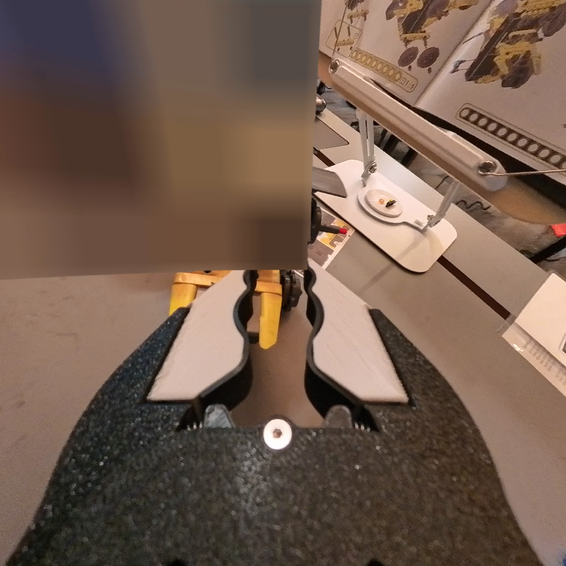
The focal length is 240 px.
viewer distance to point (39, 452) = 5.7 in
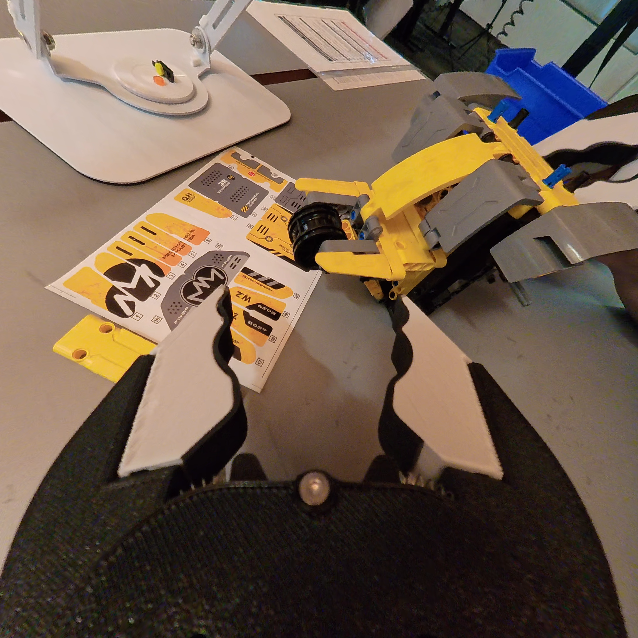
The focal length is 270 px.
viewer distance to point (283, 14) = 16.7 in
